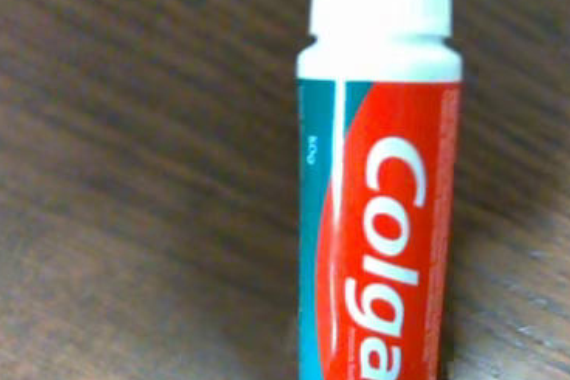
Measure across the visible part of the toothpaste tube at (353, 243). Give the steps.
Physical size ≈ 2.0 cm
Edges: (301, 243), (446, 243)
Size in pixels = 446 − 301 = 145 px
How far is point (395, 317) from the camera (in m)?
0.068
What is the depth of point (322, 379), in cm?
7.1
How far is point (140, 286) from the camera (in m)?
0.090
